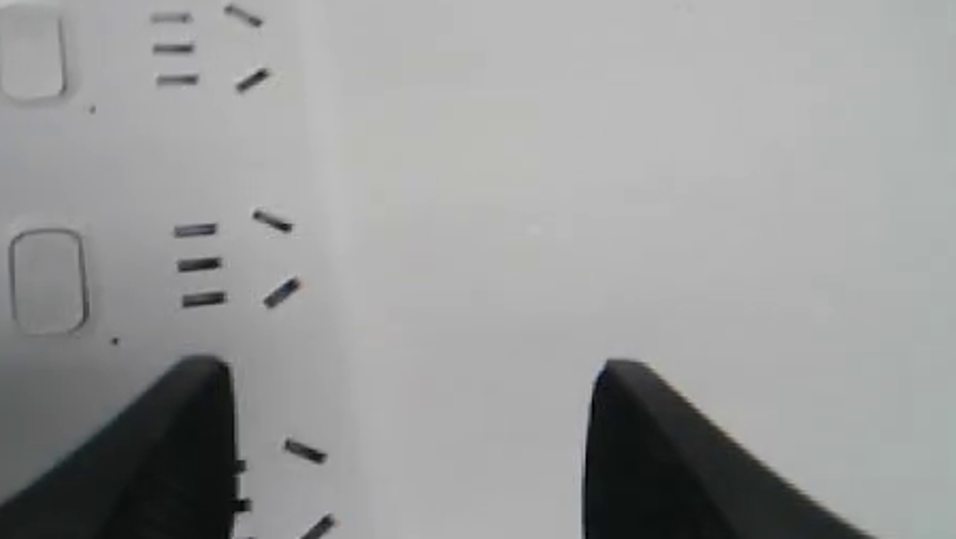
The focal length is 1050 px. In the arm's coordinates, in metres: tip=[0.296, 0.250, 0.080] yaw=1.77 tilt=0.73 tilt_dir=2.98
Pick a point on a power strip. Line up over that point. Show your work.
Power strip: pixel (135, 205)
Spot straight below the gripper: (280, 506)
Gap right in the image ≈ -0.030 m
Gap up in the image ≈ 0.051 m
Image right, in the arm's axes = (cos(yaw), sin(yaw)) = (cos(1.77), sin(1.77)) = (-0.198, 0.980)
Image up, in the arm's axes = (-sin(yaw), cos(yaw)) = (-0.980, -0.198)
Move = gap right × image right + gap up × image up = -0.030 × (-0.198, 0.980) + 0.051 × (-0.980, -0.198) = (-0.044, -0.039) m
Target = tip + move = (0.296, 0.250) + (-0.044, -0.039) = (0.252, 0.211) m
Length of the move = √((-0.044)² + (-0.039)²) = 0.059 m
Lined up before the move (within 0.02 m)? 0.059 ≥ 0.02, so no
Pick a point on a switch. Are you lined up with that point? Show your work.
Switch: pixel (45, 258)
Spot straight below the gripper: (280, 506)
Gap right in the image ≈ -0.043 m
Gap up in the image ≈ 0.039 m
Image right, in the arm's axes = (cos(yaw), sin(yaw)) = (cos(1.77), sin(1.77)) = (-0.198, 0.980)
Image up, in the arm's axes = (-sin(yaw), cos(yaw)) = (-0.980, -0.198)
Move = gap right × image right + gap up × image up = -0.043 × (-0.198, 0.980) + 0.039 × (-0.980, -0.198) = (-0.030, -0.050) m
Target = tip + move = (0.296, 0.250) + (-0.030, -0.050) = (0.266, 0.200) m
Length of the move = √((-0.030)² + (-0.050)²) = 0.058 m
Lined up (within 0.02 m)? 0.058 ≥ 0.02, so no
